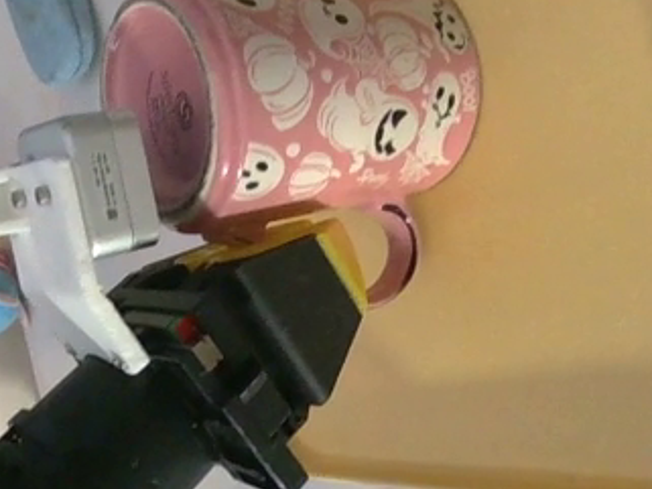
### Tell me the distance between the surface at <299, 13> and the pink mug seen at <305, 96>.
28 mm

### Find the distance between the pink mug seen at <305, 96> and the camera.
250 mm

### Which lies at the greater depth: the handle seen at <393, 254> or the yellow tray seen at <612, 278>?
The handle

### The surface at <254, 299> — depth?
247 mm

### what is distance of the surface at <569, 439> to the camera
305 mm

